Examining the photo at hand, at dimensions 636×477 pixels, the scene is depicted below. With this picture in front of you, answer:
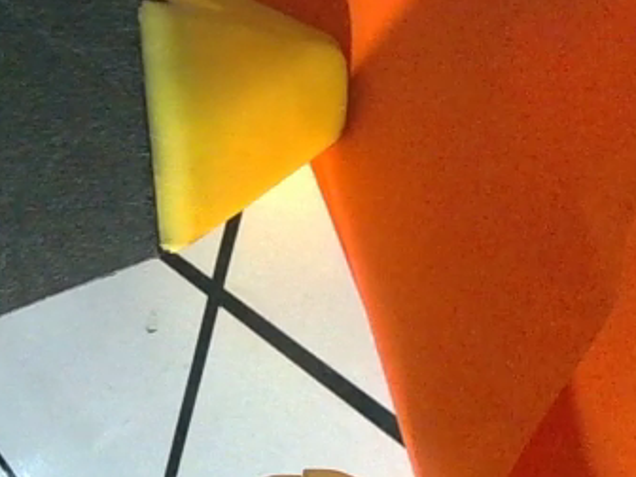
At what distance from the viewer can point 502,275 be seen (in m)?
0.108

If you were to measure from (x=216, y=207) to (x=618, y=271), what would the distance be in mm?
55

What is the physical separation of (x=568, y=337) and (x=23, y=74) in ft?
0.260

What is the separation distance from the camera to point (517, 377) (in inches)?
4.23

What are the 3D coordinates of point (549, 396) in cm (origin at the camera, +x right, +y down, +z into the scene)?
(3.2, 2.2, 10.4)

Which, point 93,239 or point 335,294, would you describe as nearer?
point 93,239

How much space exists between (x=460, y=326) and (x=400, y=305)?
0.45 inches

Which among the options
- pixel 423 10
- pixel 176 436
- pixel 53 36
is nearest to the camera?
pixel 53 36

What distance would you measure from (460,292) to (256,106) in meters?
0.041

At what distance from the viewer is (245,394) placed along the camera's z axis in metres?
0.149

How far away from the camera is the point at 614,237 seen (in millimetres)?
97

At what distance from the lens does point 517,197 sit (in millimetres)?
105

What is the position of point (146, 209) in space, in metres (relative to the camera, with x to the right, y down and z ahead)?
(-0.024, -0.004, 0.103)

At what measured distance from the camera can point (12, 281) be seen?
10.5cm

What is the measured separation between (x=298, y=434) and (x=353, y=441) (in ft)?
0.045

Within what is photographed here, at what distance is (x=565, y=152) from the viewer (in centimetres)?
10.0

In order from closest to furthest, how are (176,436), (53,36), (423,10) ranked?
(53,36) → (423,10) → (176,436)

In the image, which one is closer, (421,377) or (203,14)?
(203,14)

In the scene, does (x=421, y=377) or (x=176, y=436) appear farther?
(x=176, y=436)

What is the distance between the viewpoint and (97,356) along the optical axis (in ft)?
0.617

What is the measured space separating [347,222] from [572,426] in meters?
0.048

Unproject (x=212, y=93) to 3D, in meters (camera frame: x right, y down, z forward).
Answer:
(-0.014, -0.020, 0.101)

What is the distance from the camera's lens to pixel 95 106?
0.096m
